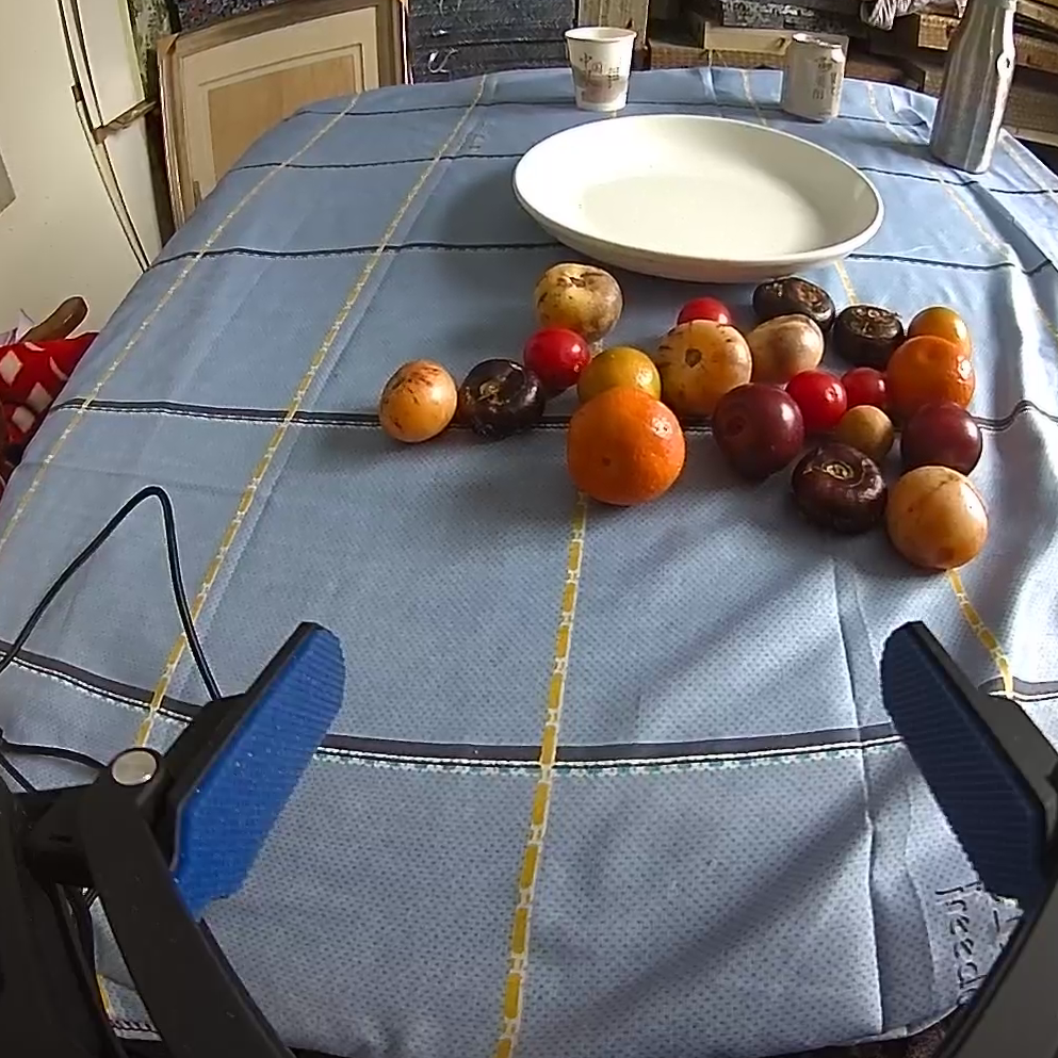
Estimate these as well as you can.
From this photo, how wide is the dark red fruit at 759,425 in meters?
Approximately 0.038 m
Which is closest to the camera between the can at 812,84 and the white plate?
The white plate
